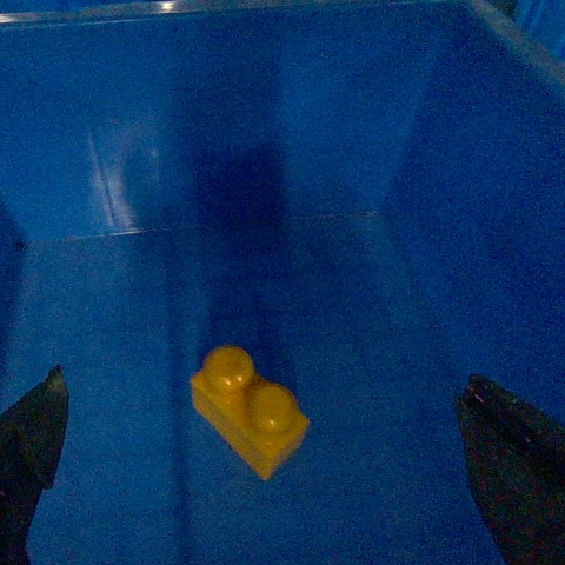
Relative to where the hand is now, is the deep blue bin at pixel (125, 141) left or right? Left.
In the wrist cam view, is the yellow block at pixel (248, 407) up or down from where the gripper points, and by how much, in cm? 10 centimeters down.
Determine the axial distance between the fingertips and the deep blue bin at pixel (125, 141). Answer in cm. Approx. 27 centimeters.
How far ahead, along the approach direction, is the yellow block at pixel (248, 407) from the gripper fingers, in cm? Approx. 10 centimeters.
